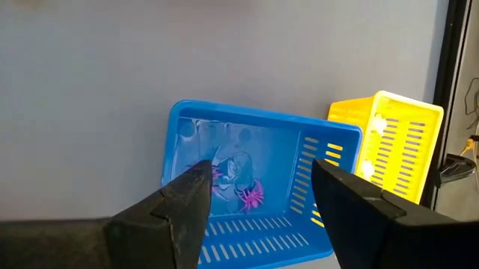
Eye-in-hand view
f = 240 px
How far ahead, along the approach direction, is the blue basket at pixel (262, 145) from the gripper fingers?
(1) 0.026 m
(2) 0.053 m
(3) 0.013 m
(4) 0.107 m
4
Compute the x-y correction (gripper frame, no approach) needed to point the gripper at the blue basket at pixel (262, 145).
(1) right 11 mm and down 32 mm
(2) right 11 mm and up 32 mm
1
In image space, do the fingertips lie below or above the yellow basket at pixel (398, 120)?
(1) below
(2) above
1
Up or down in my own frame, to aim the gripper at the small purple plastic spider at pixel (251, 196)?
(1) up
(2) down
2
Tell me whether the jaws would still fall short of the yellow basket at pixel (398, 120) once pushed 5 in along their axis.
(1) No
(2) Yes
2
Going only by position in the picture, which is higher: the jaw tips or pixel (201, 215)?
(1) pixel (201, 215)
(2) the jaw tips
2
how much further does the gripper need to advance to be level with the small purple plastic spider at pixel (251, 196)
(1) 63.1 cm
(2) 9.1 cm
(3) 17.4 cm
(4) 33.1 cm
2
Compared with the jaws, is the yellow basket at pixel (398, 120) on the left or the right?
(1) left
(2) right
2
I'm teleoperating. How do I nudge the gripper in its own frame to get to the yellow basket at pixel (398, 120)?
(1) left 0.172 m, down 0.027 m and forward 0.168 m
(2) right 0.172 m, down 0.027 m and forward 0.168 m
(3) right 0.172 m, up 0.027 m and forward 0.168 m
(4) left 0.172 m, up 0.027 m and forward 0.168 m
2
